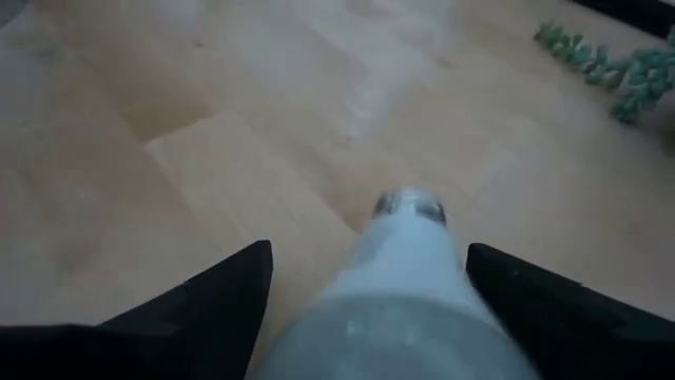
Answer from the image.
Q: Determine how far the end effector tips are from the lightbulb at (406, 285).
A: Roughly 3.6 cm.
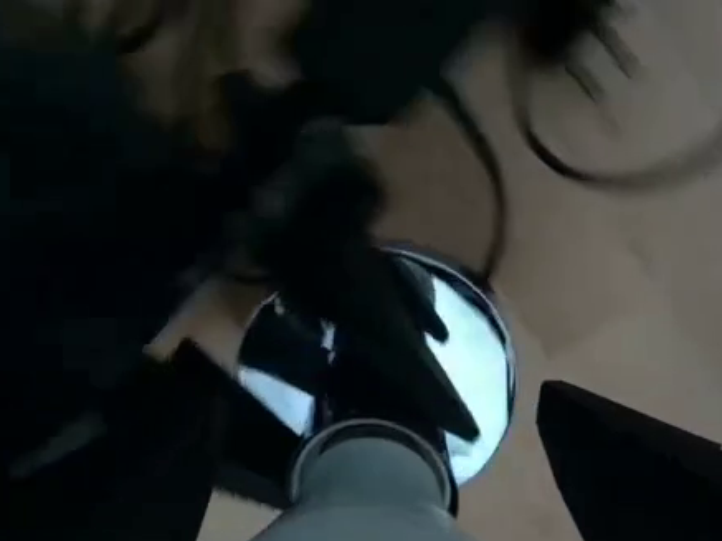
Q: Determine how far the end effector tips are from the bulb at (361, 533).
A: Roughly 3.9 cm.
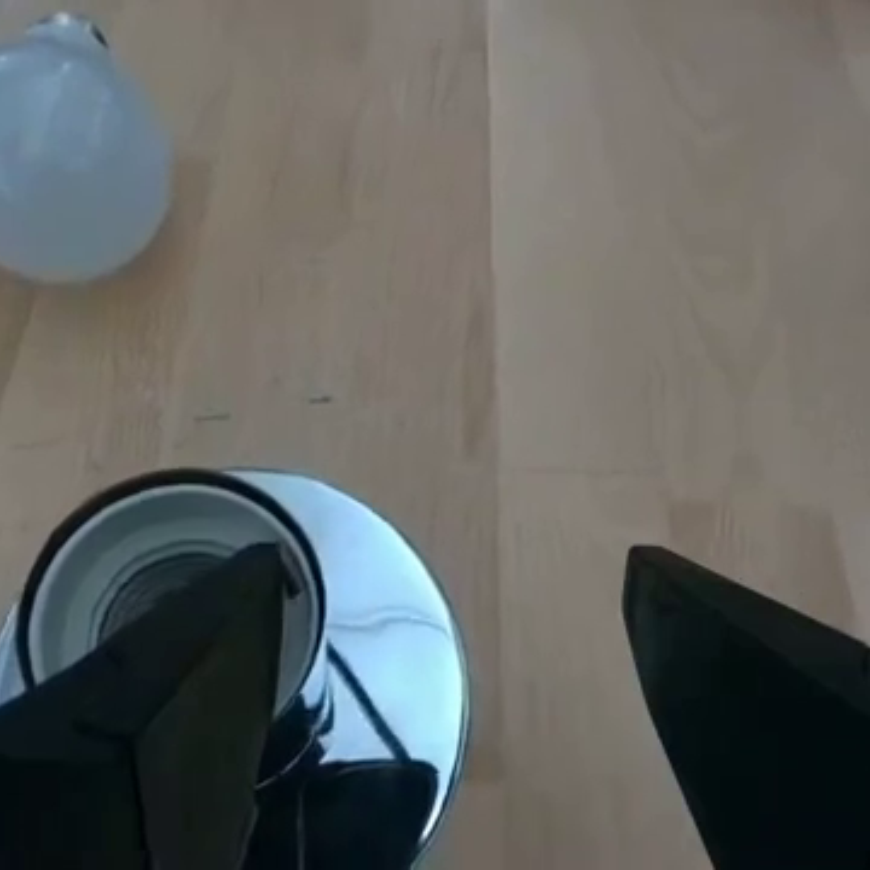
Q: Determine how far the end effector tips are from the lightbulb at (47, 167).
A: Roughly 15.2 cm.
